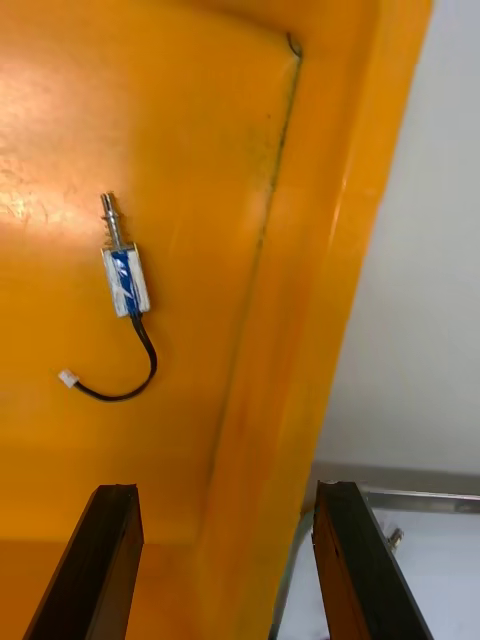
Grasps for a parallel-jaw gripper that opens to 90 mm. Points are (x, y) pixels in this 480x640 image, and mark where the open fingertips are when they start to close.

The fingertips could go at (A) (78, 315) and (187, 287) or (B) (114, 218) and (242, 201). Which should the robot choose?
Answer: A

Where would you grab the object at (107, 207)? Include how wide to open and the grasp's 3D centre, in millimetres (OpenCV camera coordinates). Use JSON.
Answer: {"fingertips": [[91, 301], [171, 285]], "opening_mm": 38, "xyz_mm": [-46, -8, 185]}

